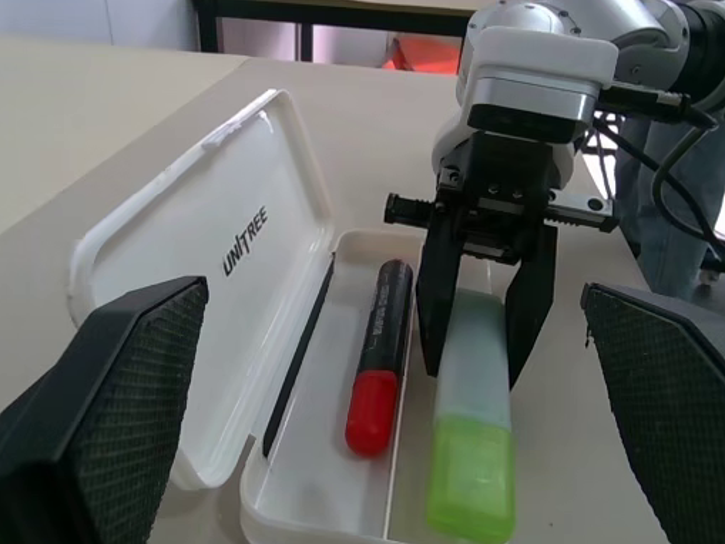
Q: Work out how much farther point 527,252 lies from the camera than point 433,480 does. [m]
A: around 0.062 metres
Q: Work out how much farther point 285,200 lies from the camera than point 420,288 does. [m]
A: around 0.044 metres
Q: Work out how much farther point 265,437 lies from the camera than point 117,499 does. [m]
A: around 0.138 metres
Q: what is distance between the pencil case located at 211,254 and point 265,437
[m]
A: around 0.070 metres
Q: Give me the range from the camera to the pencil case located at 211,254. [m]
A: around 0.208 metres
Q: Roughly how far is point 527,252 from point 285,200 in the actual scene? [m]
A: around 0.121 metres
